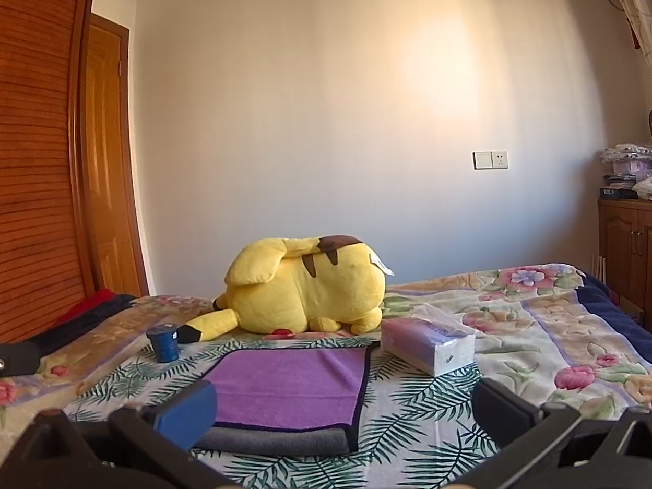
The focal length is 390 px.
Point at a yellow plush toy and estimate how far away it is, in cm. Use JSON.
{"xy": [317, 283], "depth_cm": 85.9}
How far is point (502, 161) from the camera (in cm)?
165.4
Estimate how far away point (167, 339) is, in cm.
68.6
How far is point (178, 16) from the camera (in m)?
1.647
